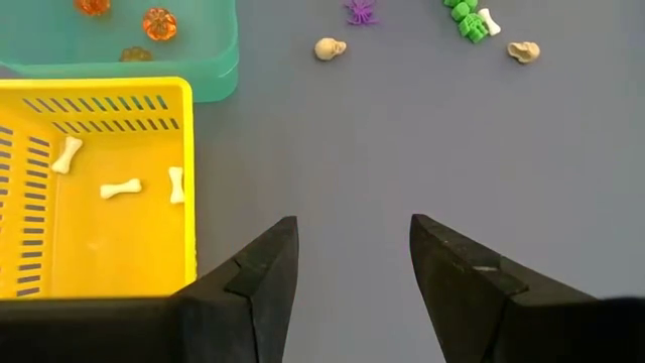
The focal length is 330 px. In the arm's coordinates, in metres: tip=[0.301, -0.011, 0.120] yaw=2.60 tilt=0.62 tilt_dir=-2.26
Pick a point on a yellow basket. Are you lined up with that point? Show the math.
Yellow basket: at (20, 182)
Going straight down, the gripper lands at: (317, 251)
Error right in the image ~ -0.178 m
Error up in the image ~ 0.036 m
Image right, in the arm's axes = (cos(yaw), sin(yaw)) = (cos(2.60), sin(2.60)) = (-0.857, 0.516)
Image up, in the arm's axes = (-sin(yaw), cos(yaw)) = (-0.516, -0.857)
Move = error right * image right + error up * image up = -0.178 * (-0.857, 0.516) + 0.036 * (-0.516, -0.857) = (0.134, -0.123) m
Target = tip + move = (0.301, -0.011) + (0.134, -0.123) = (0.435, -0.134) m
Length of the move = sqrt(0.134**2 + (-0.123)**2) = 0.182 m
Lined up (within 0.02 m)? 0.182 >= 0.02, so no
